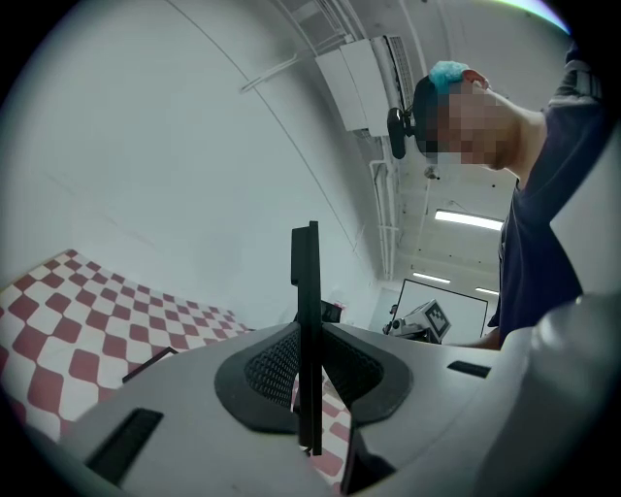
the depth at point (x=248, y=253)?
A. 49.6cm
B. 98.2cm
Answer: B
Let me know whether point (x=216, y=229) is farther from the camera than 33cm.
A. No
B. Yes
Answer: B
Between point (x=216, y=229) and point (x=248, y=253), how far is it?
A. 28.2cm
B. 15.4cm
Answer: A
Determine whether point (x=409, y=258) is located at a distance greater than 800cm from the camera.
A. Yes
B. No
Answer: B
How big is the depth gap between point (x=440, y=271) and point (x=291, y=136)?
A. 298.5cm
B. 94.0cm
C. 167.5cm
Answer: A
